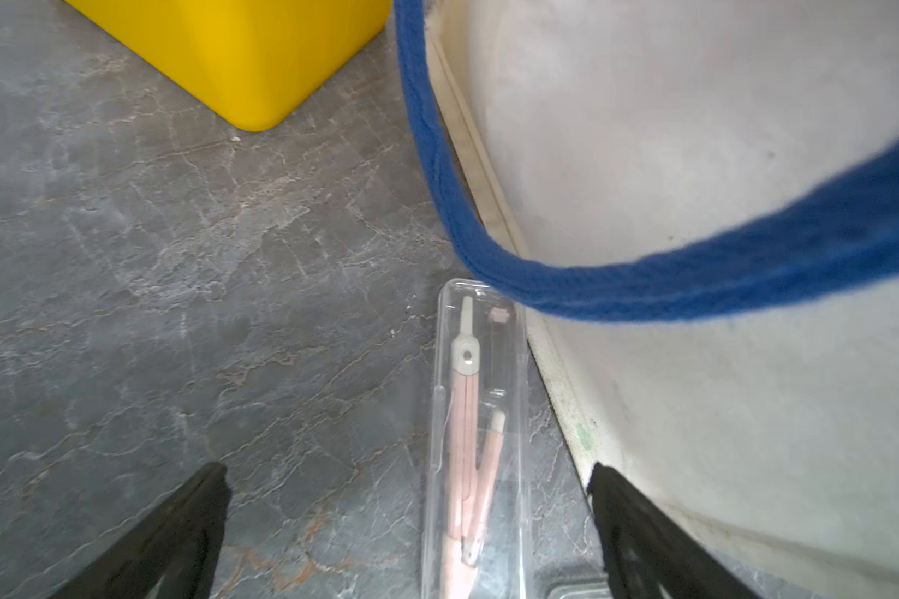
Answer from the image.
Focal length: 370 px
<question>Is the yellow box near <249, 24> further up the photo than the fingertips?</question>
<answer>Yes.</answer>
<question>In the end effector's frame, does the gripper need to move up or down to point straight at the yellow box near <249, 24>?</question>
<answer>Move the gripper up.</answer>
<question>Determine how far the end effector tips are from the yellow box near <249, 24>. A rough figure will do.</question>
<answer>18cm away.</answer>
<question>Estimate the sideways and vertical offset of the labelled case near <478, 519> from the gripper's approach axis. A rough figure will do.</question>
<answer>You'd move 3cm to the right and 7cm down.</answer>
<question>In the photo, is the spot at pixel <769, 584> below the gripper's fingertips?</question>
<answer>Yes.</answer>
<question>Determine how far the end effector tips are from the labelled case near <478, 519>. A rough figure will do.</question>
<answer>9cm away.</answer>
